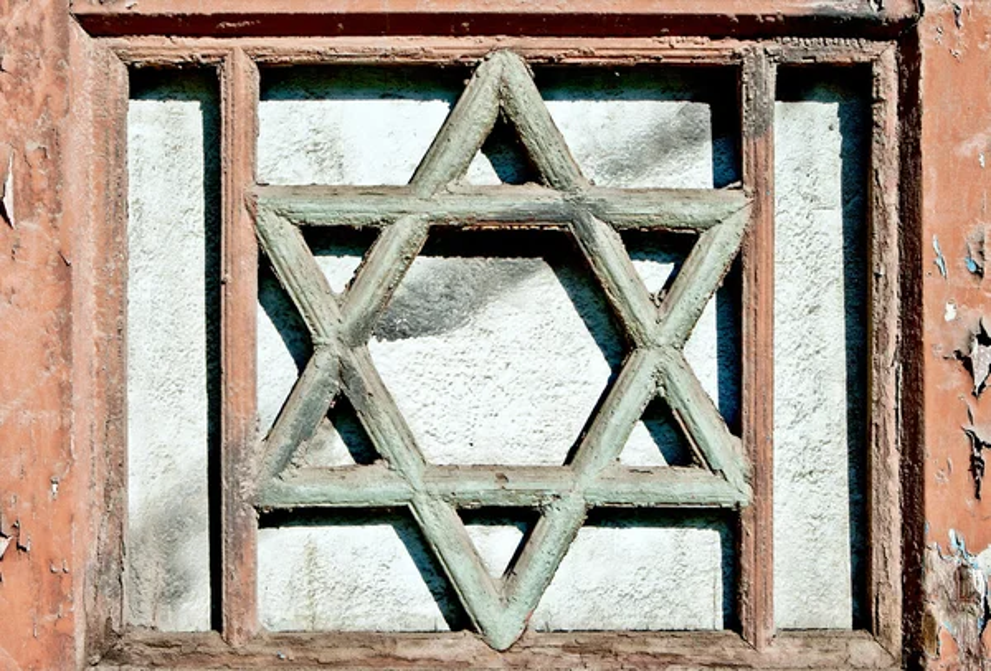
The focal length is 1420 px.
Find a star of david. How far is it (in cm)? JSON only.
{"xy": [615, 409], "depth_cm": 100.8}
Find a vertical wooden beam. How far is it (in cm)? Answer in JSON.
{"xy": [99, 319], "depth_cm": 101.1}
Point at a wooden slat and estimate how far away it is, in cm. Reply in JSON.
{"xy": [886, 366], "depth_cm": 100.8}
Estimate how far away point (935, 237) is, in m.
0.99
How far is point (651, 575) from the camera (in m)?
1.03
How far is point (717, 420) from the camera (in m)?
1.01
